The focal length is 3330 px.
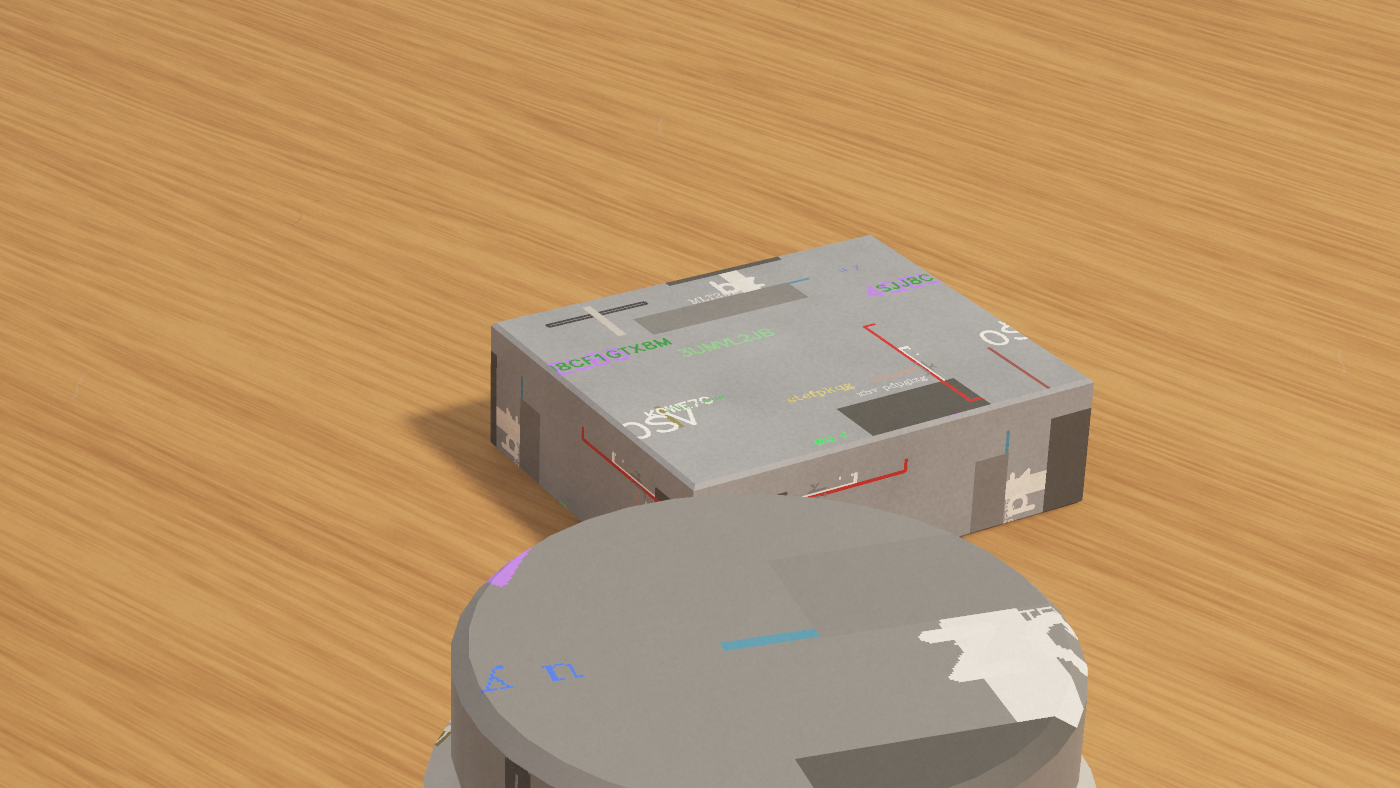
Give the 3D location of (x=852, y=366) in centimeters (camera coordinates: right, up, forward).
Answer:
(2.9, 0.5, 62.7)

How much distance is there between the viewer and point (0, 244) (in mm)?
726

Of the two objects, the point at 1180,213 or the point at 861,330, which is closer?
the point at 861,330

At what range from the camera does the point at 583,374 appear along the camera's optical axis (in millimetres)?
620

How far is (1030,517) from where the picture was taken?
0.633 metres

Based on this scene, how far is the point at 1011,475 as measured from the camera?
2.049ft

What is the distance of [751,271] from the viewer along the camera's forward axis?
2.174 ft

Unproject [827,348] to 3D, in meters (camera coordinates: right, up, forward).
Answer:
(0.024, 0.009, 0.633)

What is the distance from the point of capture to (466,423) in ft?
2.162

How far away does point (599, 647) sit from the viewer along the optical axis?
0.369m

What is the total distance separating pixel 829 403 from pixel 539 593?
239mm

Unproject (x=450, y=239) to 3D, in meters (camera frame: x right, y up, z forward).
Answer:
(-0.055, 0.034, 0.736)

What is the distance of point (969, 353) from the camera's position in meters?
0.633

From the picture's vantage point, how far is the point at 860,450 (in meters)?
0.601

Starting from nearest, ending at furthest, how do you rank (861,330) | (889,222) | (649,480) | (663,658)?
(663,658), (649,480), (861,330), (889,222)

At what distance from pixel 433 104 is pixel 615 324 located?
7.12 inches

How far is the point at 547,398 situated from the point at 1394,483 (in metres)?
0.167

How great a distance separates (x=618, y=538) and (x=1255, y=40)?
1.661ft

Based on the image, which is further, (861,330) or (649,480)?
(861,330)

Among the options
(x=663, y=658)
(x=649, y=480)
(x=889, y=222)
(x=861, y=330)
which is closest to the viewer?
(x=663, y=658)

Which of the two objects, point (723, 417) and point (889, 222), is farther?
point (889, 222)

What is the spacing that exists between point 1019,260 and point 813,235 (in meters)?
0.046

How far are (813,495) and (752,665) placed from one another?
23.4 cm
